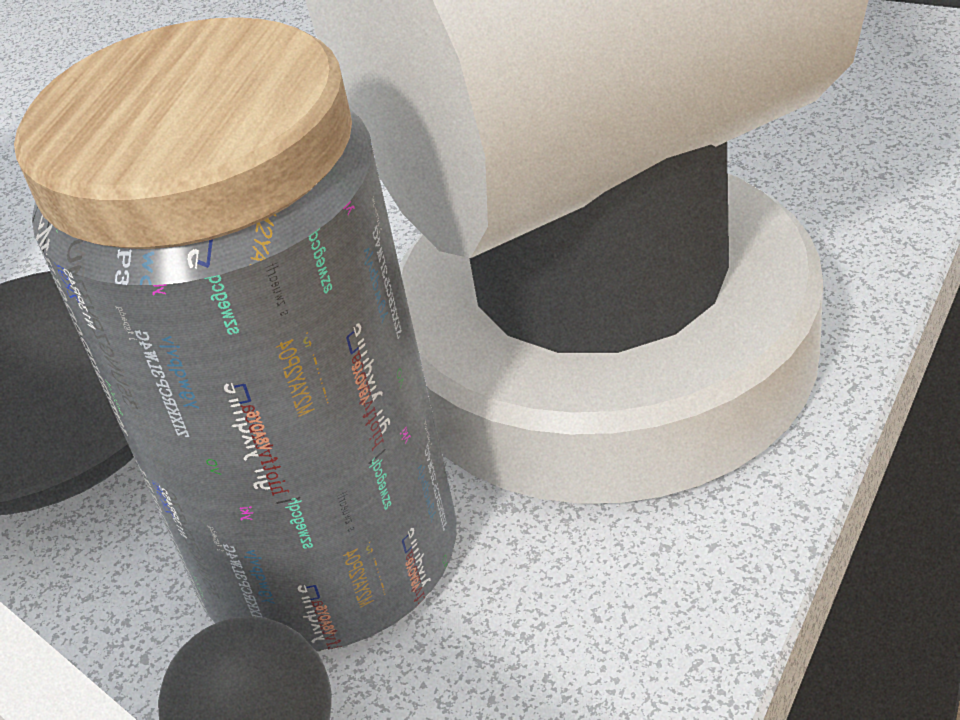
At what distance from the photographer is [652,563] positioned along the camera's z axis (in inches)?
13.67

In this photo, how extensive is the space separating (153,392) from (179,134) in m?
0.056

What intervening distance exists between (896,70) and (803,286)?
0.180 m

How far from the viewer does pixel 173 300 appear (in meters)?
0.257

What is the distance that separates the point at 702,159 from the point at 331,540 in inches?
5.19

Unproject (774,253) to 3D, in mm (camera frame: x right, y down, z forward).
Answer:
(85, -31, 380)

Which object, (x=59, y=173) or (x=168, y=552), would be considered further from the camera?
(x=168, y=552)

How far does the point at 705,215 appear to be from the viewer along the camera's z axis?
0.345 m

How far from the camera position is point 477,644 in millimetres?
336

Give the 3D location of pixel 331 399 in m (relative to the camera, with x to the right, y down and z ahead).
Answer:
(-0.032, 0.009, 0.285)

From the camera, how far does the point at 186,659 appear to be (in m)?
0.298

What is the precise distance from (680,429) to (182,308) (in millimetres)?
142

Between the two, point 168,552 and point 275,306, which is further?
point 168,552

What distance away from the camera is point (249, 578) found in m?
0.316

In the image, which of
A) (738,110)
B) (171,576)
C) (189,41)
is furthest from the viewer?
(171,576)

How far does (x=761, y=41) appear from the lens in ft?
0.988

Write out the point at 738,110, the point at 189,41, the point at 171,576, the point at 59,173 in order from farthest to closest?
the point at 171,576 → the point at 738,110 → the point at 189,41 → the point at 59,173

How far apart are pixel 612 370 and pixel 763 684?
8.9 centimetres

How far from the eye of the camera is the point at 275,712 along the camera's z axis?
11.45 inches

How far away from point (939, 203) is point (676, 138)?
0.560 feet

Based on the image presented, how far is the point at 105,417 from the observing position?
0.414m

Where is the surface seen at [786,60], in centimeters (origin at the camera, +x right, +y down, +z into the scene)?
(7.2, -7.1, 31.1)
